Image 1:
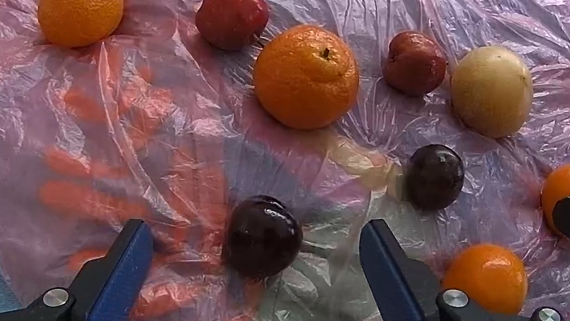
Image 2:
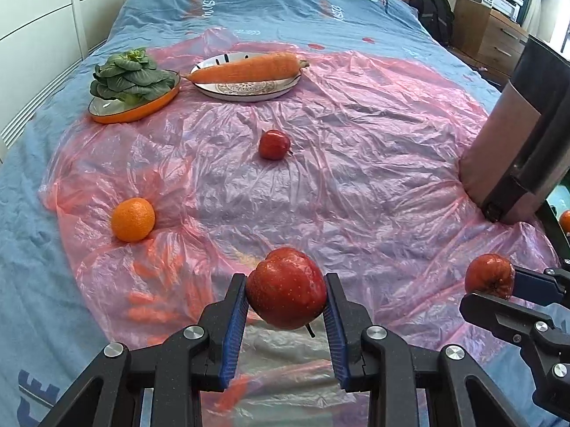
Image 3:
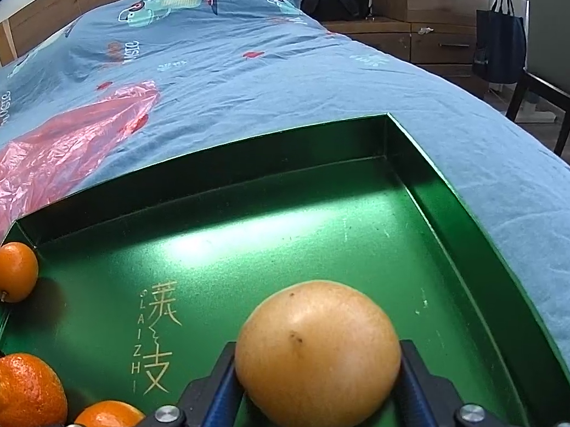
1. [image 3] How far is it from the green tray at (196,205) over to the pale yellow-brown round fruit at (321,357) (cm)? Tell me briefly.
Around 15.7 centimetres.
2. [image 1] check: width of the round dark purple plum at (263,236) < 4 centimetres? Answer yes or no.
Yes.
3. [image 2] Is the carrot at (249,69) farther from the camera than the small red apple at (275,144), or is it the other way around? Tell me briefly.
The carrot is deeper.
